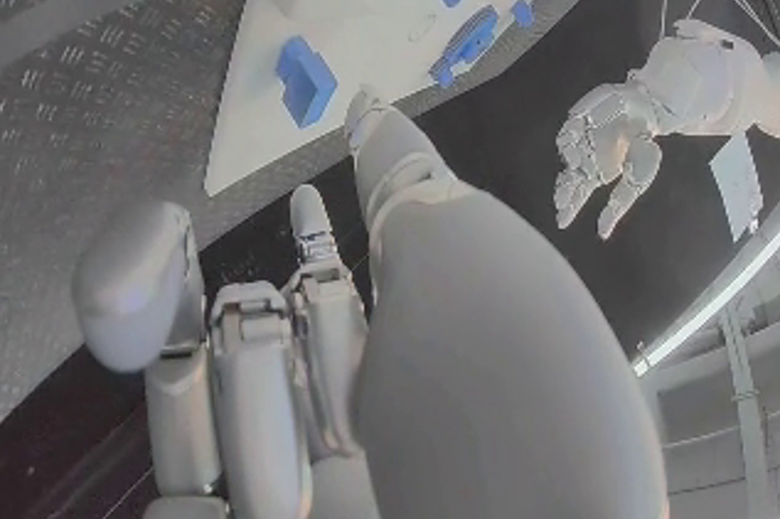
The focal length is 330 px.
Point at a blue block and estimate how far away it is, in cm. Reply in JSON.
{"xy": [308, 82], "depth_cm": 12.5}
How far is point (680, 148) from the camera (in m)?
0.931
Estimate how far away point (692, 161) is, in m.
0.925
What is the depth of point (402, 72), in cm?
27.5
